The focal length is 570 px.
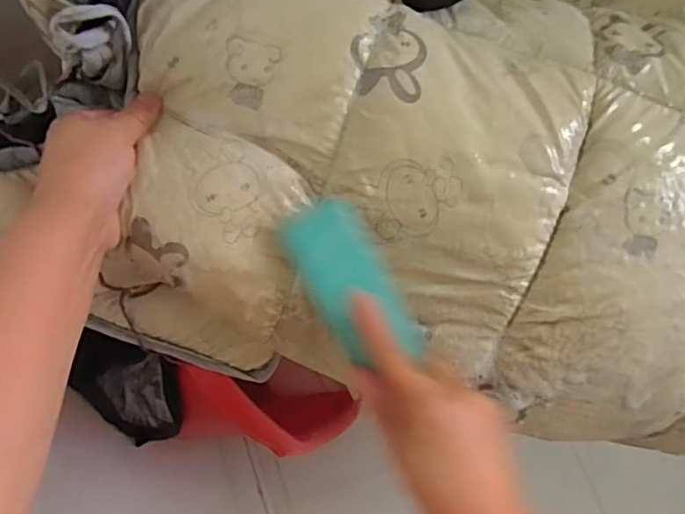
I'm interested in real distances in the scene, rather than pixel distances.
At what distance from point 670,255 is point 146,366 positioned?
22.74 inches

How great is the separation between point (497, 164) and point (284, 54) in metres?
0.143

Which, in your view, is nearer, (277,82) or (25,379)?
(25,379)

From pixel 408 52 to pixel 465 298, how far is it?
0.513 feet

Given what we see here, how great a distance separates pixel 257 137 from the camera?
35.8cm

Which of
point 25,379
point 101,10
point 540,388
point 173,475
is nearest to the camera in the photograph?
point 25,379

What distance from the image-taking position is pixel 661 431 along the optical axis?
1.396 feet

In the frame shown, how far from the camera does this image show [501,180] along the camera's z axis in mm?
344

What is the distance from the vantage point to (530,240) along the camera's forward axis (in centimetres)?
35.4

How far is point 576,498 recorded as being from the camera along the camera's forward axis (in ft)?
3.449

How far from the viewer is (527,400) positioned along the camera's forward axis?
388mm

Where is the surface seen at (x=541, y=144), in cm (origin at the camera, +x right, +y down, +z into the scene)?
(12.2, -6.8, 34.7)

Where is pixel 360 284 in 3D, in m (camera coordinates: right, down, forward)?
(0.012, 0.018, 0.357)

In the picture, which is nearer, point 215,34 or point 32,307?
point 32,307

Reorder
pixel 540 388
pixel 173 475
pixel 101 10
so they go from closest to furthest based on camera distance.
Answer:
pixel 101 10, pixel 540 388, pixel 173 475

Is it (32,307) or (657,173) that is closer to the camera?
(32,307)

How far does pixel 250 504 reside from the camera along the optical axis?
3.490 ft

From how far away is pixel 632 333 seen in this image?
1.202 ft

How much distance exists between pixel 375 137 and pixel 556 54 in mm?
139

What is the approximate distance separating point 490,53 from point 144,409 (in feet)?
1.907

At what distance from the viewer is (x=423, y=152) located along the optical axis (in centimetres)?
34.2

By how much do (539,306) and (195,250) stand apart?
0.220 m

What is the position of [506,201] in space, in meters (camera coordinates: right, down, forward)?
(0.101, -0.033, 0.346)
